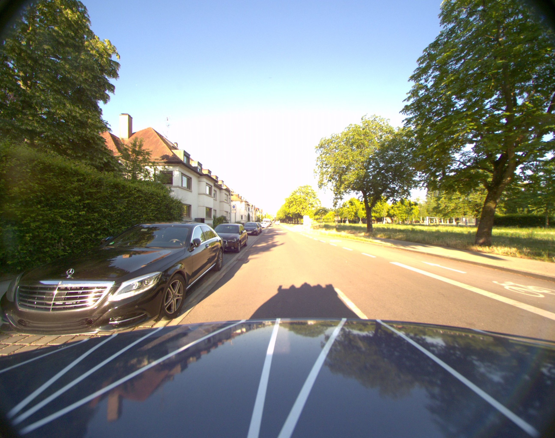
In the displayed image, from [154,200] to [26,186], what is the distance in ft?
16.0

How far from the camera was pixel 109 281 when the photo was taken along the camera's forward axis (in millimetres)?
2620

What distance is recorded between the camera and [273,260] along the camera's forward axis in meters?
8.22

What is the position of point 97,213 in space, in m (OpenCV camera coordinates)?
(-5.90, -0.25, 6.33)

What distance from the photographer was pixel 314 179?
19.5m

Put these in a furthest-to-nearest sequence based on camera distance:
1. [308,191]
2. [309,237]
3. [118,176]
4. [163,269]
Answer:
[308,191]
[309,237]
[118,176]
[163,269]

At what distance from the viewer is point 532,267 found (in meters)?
5.86

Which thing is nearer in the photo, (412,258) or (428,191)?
(412,258)

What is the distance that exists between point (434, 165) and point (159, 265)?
39.5 feet

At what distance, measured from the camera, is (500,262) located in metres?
6.48

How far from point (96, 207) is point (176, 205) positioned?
17.3 ft

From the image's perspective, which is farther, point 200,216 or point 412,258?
point 200,216

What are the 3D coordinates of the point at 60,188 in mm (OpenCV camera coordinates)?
(-5765, -865, 5155)

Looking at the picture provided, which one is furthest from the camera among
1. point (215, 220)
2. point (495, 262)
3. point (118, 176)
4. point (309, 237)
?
point (215, 220)

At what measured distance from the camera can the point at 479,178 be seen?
397 inches

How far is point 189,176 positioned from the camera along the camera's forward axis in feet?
68.2

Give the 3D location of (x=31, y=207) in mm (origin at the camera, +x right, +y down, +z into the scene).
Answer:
(-5834, -328, 4601)

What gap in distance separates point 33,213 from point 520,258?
14.4 meters

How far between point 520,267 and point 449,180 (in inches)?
168

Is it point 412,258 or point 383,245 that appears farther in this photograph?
point 383,245

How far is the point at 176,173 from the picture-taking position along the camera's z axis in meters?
18.4

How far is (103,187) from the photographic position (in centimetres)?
641

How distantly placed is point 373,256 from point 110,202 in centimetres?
1050
